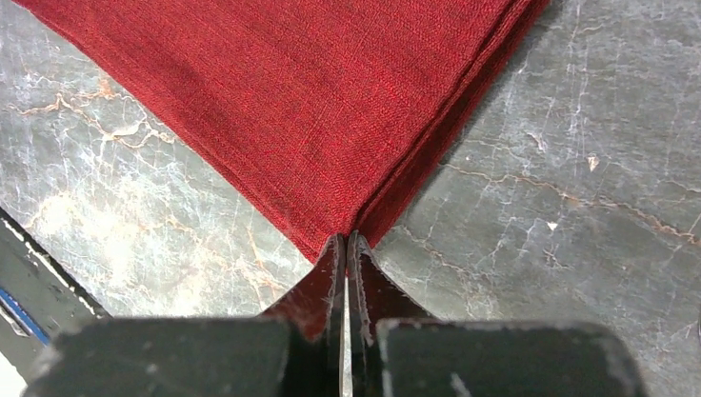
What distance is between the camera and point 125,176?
0.778 feet

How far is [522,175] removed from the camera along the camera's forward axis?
14.1 cm

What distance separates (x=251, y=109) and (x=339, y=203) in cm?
5.8

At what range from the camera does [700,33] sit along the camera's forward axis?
11.4 cm

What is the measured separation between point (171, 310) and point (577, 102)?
0.227 m

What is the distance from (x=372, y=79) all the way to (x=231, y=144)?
2.96 inches

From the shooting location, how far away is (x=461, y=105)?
144 millimetres

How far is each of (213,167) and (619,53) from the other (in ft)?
0.567

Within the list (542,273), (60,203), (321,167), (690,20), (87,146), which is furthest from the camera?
(60,203)

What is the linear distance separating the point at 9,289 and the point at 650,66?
1.385 feet

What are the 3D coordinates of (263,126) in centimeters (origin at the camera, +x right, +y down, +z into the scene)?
(-3.8, -3.2, 18.1)

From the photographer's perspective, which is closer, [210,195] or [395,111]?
[395,111]

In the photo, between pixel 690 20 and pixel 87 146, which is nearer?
pixel 690 20

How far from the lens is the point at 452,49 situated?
140 mm

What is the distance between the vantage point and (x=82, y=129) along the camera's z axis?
0.814ft

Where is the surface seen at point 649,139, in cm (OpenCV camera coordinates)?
(9.1, -1.8, 12.3)

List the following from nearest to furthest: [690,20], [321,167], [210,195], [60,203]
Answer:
[690,20]
[321,167]
[210,195]
[60,203]

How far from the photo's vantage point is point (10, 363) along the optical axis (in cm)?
33.5

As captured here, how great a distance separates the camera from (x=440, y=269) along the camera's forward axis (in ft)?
0.526

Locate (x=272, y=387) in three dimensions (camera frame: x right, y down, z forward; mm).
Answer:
(-6, 15, 32)

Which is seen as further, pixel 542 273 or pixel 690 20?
pixel 542 273

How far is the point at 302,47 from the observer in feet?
0.545

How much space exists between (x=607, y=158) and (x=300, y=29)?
12.1 cm
